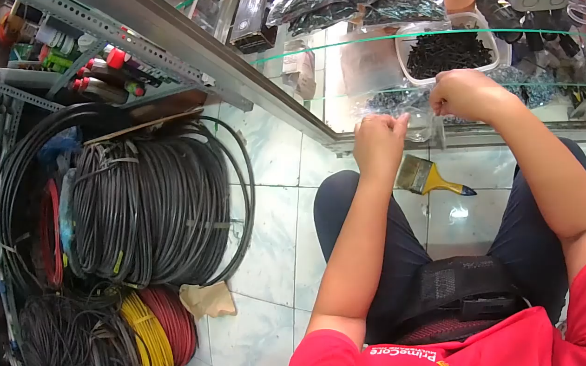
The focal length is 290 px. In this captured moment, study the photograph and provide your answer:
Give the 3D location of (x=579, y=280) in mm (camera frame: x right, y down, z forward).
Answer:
(280, 109, 165)

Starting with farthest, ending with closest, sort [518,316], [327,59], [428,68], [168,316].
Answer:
[168,316] > [327,59] > [428,68] > [518,316]

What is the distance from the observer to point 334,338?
30.4 centimetres

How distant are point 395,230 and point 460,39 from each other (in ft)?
1.176

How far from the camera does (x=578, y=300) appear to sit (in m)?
0.151

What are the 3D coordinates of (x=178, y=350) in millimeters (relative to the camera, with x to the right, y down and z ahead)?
(-506, 697, 983)

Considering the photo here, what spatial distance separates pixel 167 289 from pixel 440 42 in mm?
1316

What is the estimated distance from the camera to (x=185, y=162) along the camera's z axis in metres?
1.024

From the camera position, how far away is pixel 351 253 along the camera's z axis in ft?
1.216

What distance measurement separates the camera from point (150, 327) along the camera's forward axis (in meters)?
0.914

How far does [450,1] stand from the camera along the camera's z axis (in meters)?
0.389

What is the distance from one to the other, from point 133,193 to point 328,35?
2.573 feet

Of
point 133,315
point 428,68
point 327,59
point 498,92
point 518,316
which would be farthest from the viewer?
point 133,315

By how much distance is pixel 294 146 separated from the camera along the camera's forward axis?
0.983m

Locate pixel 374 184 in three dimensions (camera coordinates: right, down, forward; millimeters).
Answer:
(109, 3, 376)

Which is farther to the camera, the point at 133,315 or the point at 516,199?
the point at 133,315

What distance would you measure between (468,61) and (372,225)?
32.3cm

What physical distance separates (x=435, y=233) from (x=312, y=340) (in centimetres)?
53.3

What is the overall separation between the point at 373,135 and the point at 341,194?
0.122 metres

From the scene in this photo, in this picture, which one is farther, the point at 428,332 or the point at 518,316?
the point at 428,332

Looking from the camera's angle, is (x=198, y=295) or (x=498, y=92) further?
(x=198, y=295)

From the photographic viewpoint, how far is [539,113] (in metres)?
0.471

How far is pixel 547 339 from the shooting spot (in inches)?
6.22
